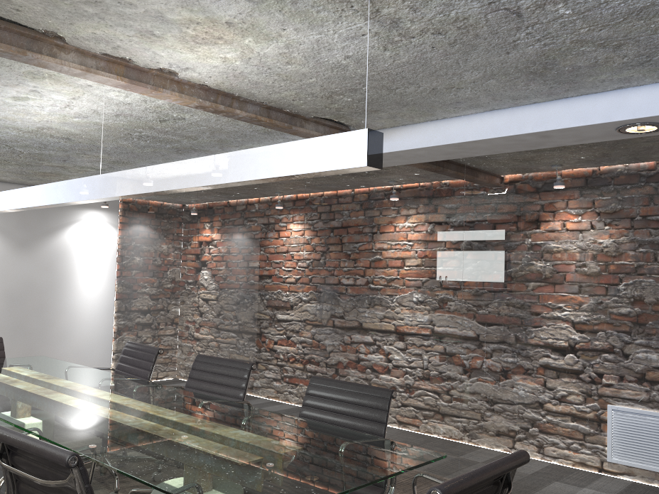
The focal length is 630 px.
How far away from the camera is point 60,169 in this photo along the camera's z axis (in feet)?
17.7

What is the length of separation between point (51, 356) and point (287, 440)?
16.9ft

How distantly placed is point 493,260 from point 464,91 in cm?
153

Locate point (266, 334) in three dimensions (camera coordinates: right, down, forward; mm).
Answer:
(-542, 755, 5421)

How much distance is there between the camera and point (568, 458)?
144 inches

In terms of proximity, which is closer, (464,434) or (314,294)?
(464,434)

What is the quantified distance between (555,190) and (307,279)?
2127 mm

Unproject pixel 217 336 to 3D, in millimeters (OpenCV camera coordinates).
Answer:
(-1043, 830, 5862)

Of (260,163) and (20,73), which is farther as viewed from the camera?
(20,73)

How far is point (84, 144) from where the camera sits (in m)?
4.26

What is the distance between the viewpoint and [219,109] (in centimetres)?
291

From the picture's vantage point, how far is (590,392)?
3.61 meters

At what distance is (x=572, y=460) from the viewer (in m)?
3.65

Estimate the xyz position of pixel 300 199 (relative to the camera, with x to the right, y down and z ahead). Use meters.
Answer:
(-0.24, -0.40, 5.24)

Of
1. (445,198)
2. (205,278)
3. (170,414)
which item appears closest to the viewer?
(170,414)

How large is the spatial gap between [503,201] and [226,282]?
281cm

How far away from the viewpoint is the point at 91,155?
4.66 metres

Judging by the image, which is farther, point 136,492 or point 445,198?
point 445,198

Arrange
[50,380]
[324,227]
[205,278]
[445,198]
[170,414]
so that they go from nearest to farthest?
[170,414]
[50,380]
[445,198]
[324,227]
[205,278]

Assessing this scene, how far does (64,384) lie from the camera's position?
323 centimetres

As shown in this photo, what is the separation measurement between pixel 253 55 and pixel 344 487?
1.60m

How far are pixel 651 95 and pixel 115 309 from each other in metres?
5.99

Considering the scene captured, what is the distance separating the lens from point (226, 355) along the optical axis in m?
5.77
